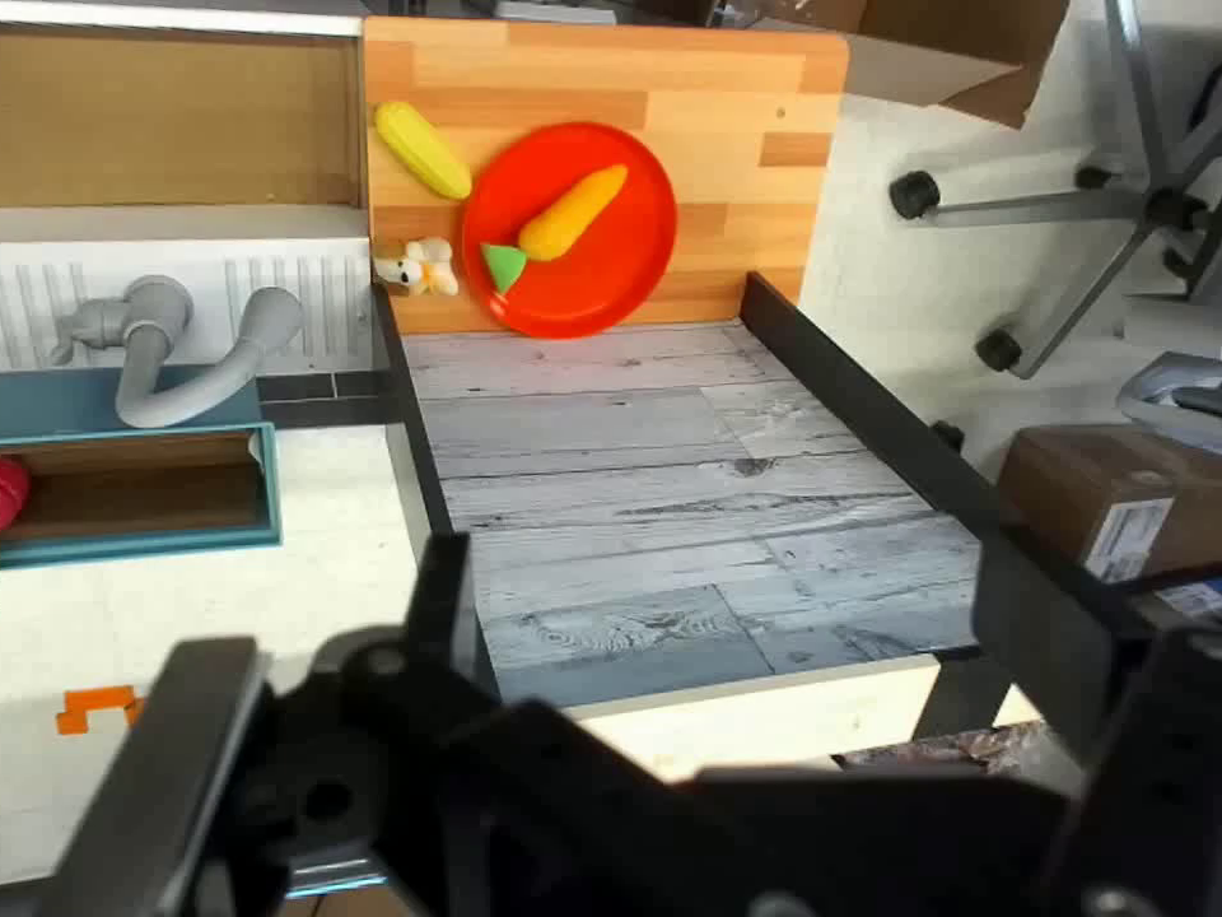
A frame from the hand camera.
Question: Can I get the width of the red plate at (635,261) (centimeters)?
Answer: 18.4 centimeters

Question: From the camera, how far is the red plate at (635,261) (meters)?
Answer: 0.802 meters

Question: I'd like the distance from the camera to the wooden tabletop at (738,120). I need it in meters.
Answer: 0.771 meters

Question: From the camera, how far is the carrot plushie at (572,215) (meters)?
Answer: 0.759 meters

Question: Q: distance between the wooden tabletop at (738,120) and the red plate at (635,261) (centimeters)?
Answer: 14.1 centimeters

